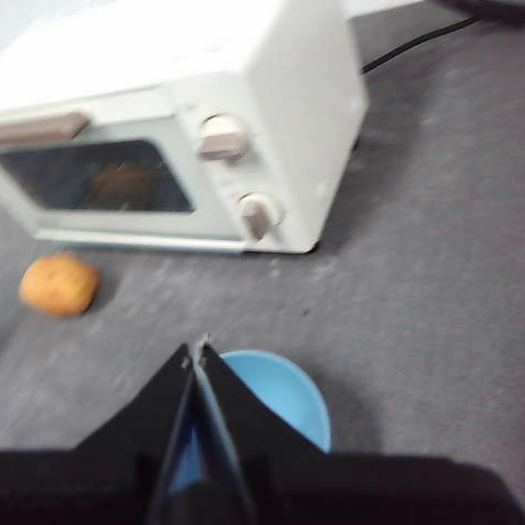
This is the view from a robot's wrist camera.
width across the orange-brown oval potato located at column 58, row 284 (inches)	3.0
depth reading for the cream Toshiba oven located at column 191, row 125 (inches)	13.8
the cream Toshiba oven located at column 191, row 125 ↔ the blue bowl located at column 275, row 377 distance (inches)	7.4
